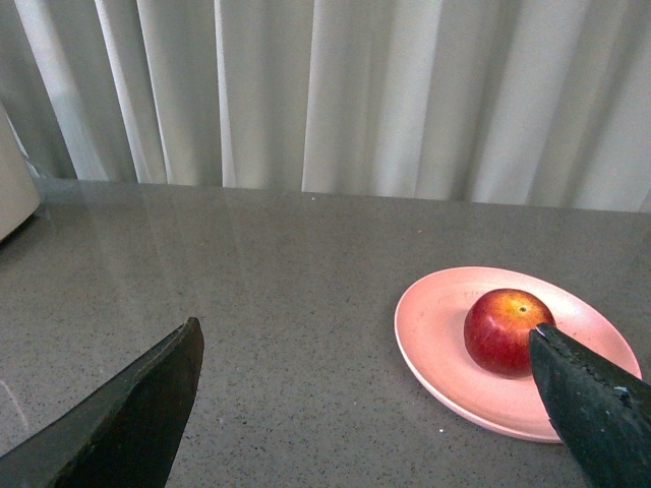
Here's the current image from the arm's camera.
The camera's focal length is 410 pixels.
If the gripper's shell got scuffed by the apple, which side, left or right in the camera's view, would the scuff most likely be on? right
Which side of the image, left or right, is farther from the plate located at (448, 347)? left
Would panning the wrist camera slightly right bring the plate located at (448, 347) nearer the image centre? yes
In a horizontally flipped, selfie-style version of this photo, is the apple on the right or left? left
